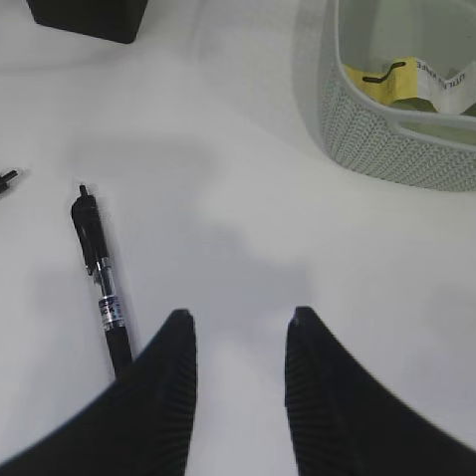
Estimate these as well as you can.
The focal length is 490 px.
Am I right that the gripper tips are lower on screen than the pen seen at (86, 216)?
Yes
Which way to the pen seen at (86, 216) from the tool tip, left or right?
Left
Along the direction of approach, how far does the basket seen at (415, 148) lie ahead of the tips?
6.3 in
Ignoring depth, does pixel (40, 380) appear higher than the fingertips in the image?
No
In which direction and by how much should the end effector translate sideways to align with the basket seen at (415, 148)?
Right: 4.0 in
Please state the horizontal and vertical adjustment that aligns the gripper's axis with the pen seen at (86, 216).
Left: 3.5 in and down: 1.9 in
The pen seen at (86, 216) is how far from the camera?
11.8 in
